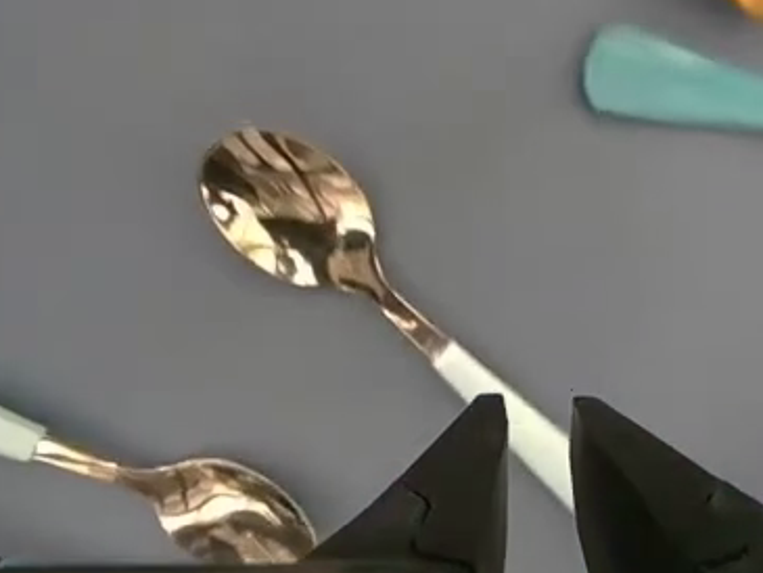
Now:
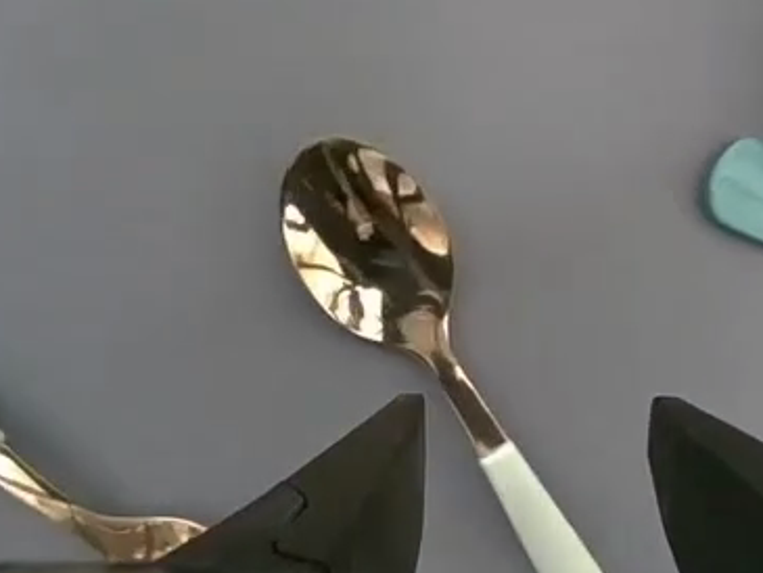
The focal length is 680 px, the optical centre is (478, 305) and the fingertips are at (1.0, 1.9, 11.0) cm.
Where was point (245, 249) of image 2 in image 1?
[180, 231]
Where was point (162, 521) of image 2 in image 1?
[189, 464]
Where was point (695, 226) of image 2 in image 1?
[581, 116]
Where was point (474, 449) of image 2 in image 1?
[425, 356]
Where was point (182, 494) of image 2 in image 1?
[197, 437]
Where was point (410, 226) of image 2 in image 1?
[319, 192]
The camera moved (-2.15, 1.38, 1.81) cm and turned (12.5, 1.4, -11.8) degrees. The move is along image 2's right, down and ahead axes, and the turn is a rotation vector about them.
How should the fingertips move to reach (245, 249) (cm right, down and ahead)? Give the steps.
Match in image 1: (180, 231)
Lens distortion: small
Without the rotation = (180, 231) rotated by (-12.5, -1.4, 11.8) degrees = (169, 318)
Disparity in x = 169 - 245 = -76 px
Pixels from centre = 169 - 478 = -309 px
Depth = (focal length * move right - pixels from centre * move ahead) / disparity = (680 * (-2.15) - (-309) * 1.81) / (-76) = (-1462 - (-559.29)) / (-76) = -902.71 / (-76) = 11.9 cm
Right of the camera = (x - centre x) * depth / focal length = (245 - 478) * 11.9 / 680 = -4.1 cm
Down from the camera = (y - centre y) * depth / focal length = (249 - 305) * 11.9 / 680 = -1.0 cm
Offset = (right, down, depth) - fingertips = (-4.1, -1.0, 11.9) - (1.0, 1.9, 11.0) = (-5.1, -2.9, 0.9) cm
If I closed now, would that point be between the fingertips? no
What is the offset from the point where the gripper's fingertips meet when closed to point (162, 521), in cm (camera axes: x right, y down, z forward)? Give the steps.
Match in image 1: (189, 464)
Lens distortion: small
Without the rotation = (189, 464) rotated by (-12.5, -1.4, 11.8) degrees = (104, 561)
Disparity in x = 104 - 162 = -58 px
Pixels from centre = 104 - 478 = -374 px
Depth = (focal length * move right - pixels from centre * move ahead) / disparity = (680 * (-2.15) - (-374) * 1.81) / (-58) = (-1462 - (-676.94)) / (-58) = -785.06 / (-58) = 13.5 cm
Right of the camera = (x - centre x) * depth / focal length = (162 - 478) * 13.5 / 680 = -6.3 cm
Down from the camera = (y - centre y) * depth / focal length = (521 - 305) * 13.5 / 680 = 4.3 cm
Offset = (right, down, depth) - fingertips = (-6.3, 4.3, 13.5) - (1.0, 1.9, 11.0) = (-7.3, 2.4, 2.5) cm
If I closed now, would that point be between the fingertips? no
